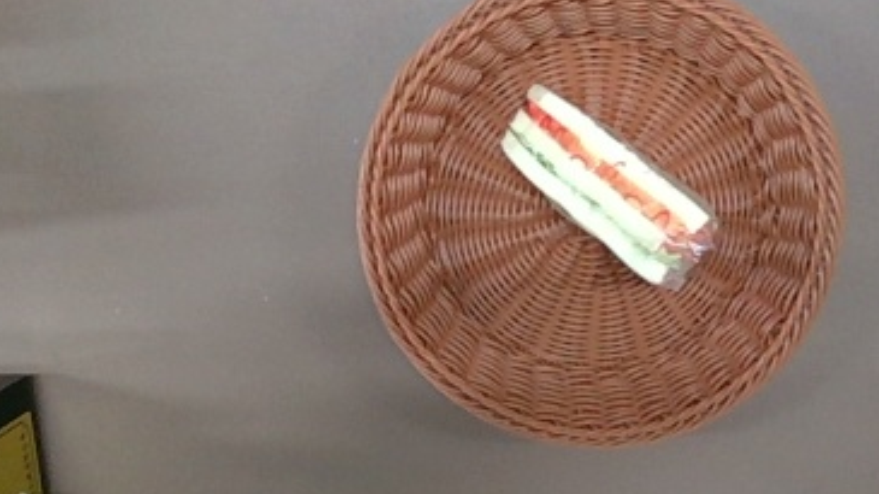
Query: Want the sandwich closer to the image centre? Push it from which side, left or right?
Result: right
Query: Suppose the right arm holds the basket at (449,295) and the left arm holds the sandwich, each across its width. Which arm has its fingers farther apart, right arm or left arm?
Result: right arm
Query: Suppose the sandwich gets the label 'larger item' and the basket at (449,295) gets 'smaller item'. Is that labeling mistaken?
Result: yes
